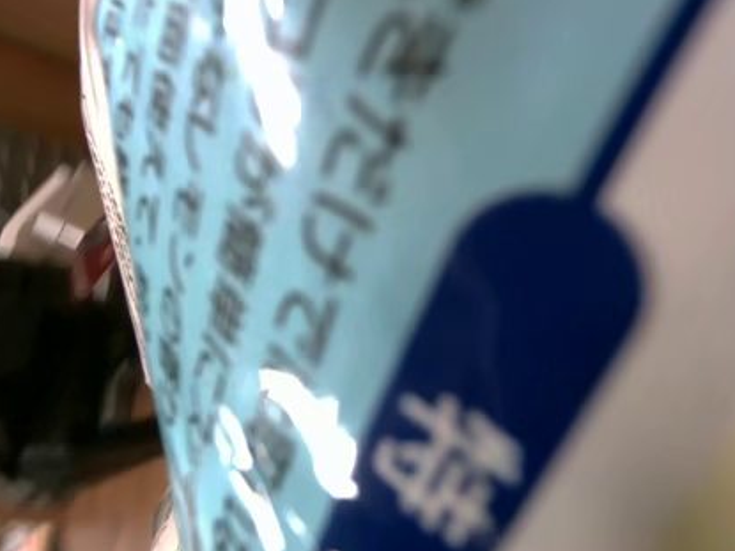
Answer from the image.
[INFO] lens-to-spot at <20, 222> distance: 220 mm
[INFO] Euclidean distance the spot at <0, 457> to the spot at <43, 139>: 421 mm
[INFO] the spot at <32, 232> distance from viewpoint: 219 mm
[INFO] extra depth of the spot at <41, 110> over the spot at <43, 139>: 245 mm
